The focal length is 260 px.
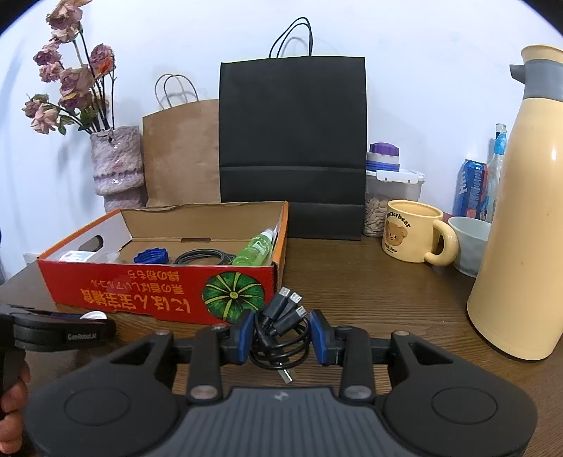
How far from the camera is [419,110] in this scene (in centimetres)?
43.7

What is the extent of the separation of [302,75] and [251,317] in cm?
40.3

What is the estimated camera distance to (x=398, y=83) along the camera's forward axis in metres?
0.420

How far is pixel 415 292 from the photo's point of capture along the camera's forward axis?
0.295 meters

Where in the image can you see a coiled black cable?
(280, 330)

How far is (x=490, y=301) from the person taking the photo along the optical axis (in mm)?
201

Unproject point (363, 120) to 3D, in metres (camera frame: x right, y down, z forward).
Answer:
(0.129, -0.216, 0.368)

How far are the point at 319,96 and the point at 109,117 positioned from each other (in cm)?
55.7

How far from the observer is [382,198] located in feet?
1.408

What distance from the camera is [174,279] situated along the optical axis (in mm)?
225

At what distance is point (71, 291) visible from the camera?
0.247m

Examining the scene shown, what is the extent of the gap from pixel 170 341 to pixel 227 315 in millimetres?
161

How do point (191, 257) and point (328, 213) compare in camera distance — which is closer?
point (191, 257)

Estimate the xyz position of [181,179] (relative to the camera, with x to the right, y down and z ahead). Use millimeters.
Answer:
(-209, -152, 493)

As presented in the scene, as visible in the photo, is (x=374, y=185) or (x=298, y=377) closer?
(x=298, y=377)

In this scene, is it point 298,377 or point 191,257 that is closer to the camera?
point 298,377

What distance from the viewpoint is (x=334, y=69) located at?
343 mm

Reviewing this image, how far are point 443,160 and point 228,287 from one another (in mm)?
528
